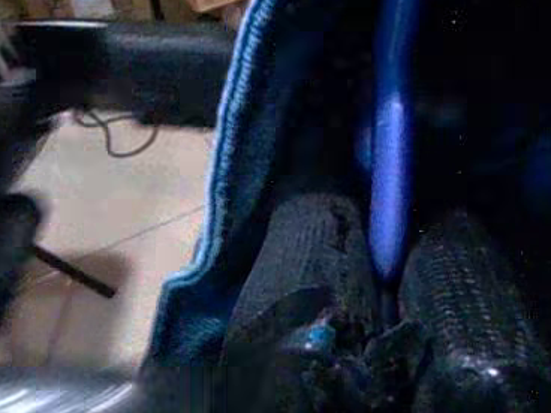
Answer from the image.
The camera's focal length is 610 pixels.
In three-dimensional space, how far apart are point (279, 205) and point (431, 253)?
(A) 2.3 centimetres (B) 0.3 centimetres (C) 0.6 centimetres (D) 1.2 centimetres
(A)
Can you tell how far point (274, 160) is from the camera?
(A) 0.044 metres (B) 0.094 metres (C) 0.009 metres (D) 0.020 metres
(B)
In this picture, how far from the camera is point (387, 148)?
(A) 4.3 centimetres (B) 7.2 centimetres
(B)
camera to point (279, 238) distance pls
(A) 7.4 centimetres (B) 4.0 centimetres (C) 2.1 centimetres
(A)
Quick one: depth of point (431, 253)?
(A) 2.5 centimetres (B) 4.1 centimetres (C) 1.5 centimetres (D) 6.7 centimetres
(D)
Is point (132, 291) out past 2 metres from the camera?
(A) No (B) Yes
(A)
